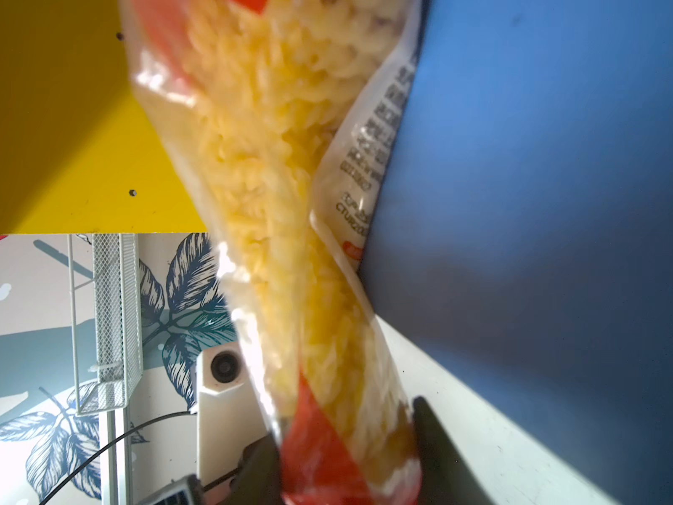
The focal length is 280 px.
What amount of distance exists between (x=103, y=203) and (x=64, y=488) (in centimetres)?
46.7

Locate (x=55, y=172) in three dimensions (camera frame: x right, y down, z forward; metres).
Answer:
(-0.244, -0.066, 0.266)

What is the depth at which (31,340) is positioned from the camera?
44.8 centimetres

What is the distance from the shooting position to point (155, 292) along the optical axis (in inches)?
19.40

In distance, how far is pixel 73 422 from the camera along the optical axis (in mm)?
469

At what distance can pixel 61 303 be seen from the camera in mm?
457

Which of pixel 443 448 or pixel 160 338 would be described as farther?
pixel 160 338

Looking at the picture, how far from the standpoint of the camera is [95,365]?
43.7cm

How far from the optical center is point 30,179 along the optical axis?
26.2 centimetres

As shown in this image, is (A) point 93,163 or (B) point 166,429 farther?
(B) point 166,429

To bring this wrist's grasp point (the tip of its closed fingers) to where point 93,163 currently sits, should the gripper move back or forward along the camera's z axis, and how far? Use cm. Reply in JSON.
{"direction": "forward", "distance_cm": 17.8}

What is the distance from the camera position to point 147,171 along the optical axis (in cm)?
28.7

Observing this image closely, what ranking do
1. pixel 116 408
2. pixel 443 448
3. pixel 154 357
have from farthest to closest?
pixel 154 357, pixel 116 408, pixel 443 448

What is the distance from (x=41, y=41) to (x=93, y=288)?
1.089 feet

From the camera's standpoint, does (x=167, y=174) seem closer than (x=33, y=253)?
Yes

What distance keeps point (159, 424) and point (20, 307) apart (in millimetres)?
258

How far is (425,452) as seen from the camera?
0.206ft

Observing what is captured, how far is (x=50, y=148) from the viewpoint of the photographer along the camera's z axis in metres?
0.263

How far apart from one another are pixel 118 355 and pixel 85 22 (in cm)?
38.8

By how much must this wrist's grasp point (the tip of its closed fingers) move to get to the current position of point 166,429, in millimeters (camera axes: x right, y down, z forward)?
(-292, 232, 415)

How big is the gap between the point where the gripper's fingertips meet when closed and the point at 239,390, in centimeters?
15.4

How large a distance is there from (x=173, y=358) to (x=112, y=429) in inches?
4.41

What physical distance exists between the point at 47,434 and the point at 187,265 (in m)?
0.296

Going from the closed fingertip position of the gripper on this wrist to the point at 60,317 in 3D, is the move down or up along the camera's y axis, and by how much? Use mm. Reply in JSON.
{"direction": "down", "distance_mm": 42}

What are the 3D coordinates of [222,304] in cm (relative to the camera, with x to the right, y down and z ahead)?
(-20.0, 8.6, 52.5)

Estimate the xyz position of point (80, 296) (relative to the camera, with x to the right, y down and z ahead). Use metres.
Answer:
(-0.387, 0.062, 0.463)

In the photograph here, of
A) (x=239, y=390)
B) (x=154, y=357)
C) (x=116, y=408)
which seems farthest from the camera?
(x=154, y=357)
